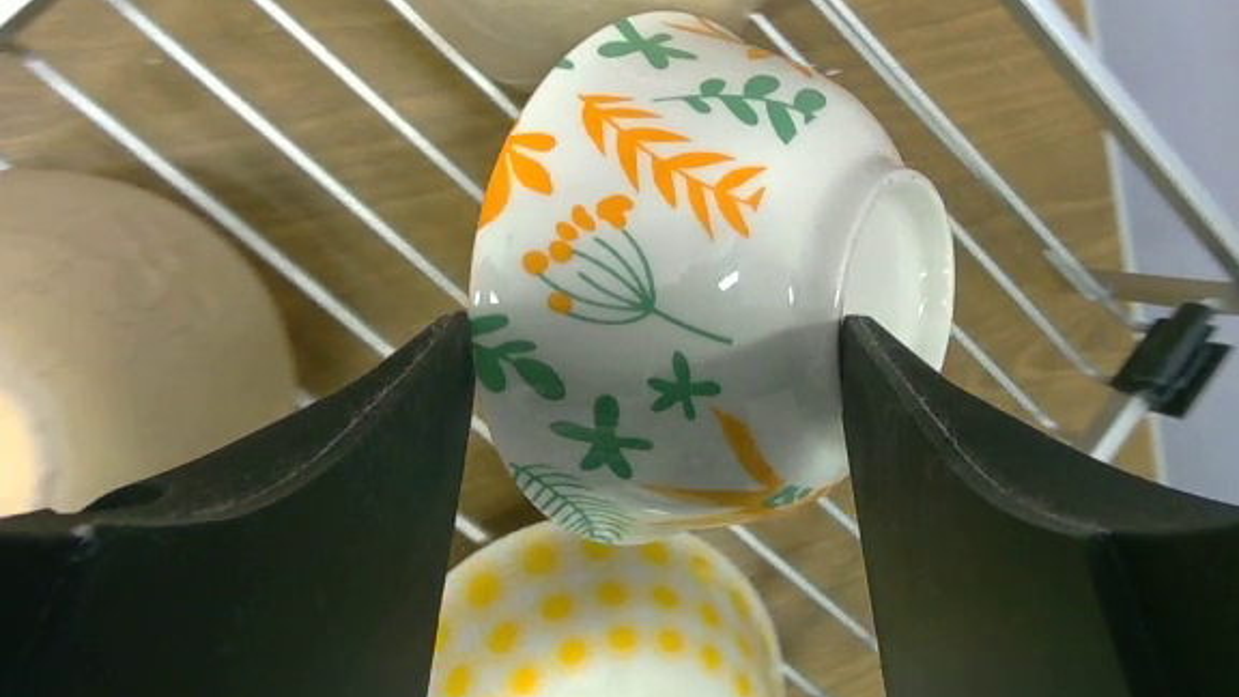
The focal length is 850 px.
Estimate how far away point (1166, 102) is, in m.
0.364
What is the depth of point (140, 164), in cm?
24.3
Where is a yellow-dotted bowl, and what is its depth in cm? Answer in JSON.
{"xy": [592, 642], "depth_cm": 20.3}
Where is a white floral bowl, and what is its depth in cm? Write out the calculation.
Location: (689, 246)
Edge pixels: (521, 489), (849, 93)
Size in pixels = sqrt((849 - 521)**2 + (489 - 93)**2) = 514 px
Actual size ~ 9.7 cm
Distance = focal length * actual size / size in pixels = 850 * 9.7 / 514 = 16.0 cm
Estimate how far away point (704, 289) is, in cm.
14.5
